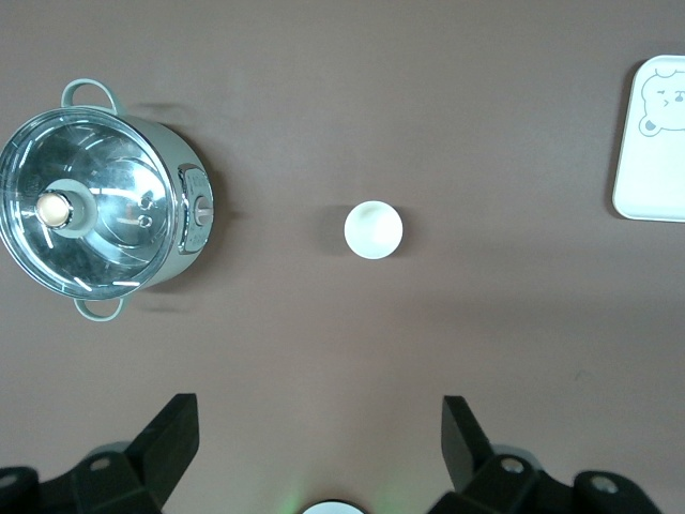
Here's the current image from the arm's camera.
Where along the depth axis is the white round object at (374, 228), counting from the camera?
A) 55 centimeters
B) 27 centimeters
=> A
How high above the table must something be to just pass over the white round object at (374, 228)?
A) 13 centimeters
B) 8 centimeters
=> B
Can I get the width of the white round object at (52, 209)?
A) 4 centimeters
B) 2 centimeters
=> A
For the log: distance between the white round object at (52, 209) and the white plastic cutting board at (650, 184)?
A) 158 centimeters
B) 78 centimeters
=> B
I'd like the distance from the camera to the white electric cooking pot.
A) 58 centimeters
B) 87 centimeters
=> A
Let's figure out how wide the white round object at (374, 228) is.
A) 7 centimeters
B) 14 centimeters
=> A
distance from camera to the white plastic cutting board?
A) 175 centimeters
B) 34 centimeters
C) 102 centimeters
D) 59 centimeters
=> D
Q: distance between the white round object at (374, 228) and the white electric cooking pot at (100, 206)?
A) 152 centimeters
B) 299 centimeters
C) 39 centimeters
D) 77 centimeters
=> C
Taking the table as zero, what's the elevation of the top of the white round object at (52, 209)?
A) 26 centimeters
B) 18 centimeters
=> B
